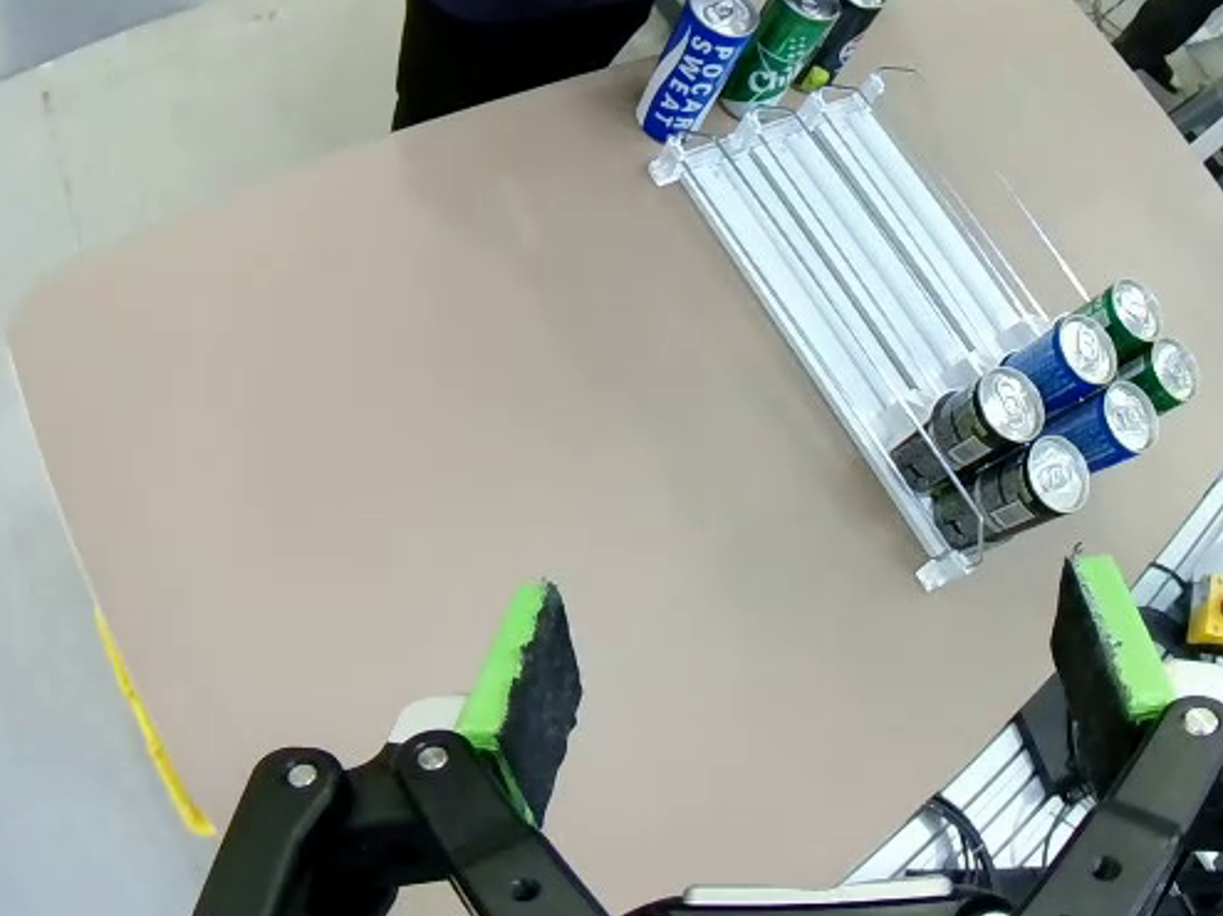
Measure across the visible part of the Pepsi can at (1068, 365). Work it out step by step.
Physical size ≈ 5.0 cm
Endpoints: (1044, 335), (1090, 393)
Apparent size = √((1090 - 1044)² + (393 - 335)²) = 74 px
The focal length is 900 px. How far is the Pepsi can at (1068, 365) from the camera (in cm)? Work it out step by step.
Distance from the camera = focal length · physical size / apparent size = 900 · 5.0 / 74 = 60.8 cm
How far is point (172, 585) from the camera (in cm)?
42.9
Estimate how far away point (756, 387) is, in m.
0.634
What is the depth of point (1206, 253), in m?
0.944
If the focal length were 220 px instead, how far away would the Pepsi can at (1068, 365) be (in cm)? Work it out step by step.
Distance from the camera = focal length · physical size / apparent size = 220 · 5.0 / 74 = 14.9 cm
